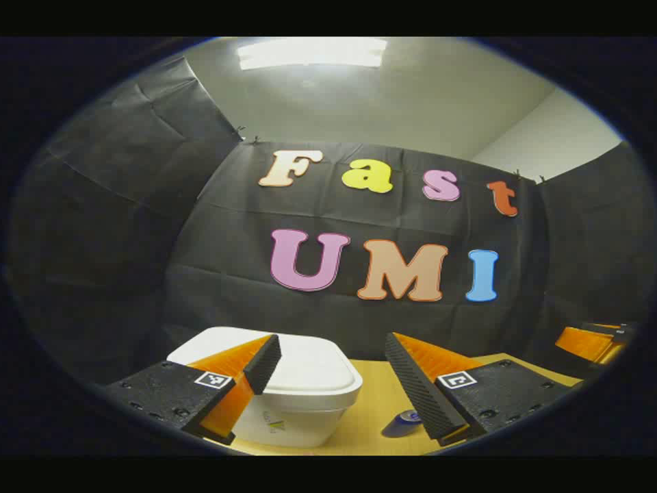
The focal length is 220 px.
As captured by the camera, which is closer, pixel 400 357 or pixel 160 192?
pixel 400 357

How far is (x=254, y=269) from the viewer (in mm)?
875

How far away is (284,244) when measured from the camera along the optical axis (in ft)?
2.998

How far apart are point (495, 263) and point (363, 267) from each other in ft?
2.056

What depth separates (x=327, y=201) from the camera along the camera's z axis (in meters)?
0.976

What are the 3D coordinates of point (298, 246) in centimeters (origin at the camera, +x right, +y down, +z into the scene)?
(-13.0, -0.2, 90.9)

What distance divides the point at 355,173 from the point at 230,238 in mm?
702

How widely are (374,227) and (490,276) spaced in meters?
0.599

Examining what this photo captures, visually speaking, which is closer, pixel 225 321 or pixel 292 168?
pixel 225 321

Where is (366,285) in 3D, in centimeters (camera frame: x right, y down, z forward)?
(15.3, 17.8, 85.0)

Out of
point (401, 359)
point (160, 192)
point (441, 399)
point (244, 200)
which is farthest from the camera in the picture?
point (244, 200)

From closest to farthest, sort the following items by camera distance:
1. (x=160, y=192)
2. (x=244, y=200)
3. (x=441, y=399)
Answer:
(x=441, y=399) < (x=160, y=192) < (x=244, y=200)

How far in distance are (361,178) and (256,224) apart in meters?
0.565

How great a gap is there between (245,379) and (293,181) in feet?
3.463

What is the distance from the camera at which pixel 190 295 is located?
2.723ft

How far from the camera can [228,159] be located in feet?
3.499

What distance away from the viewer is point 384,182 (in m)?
0.999

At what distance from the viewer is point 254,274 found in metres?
0.869

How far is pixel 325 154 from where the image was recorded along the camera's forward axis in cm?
109.5

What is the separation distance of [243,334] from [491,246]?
1.023m

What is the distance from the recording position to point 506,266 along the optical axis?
0.734m

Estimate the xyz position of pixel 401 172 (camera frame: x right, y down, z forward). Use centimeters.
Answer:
(37.3, -43.3, 101.0)

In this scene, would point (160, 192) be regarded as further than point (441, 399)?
Yes
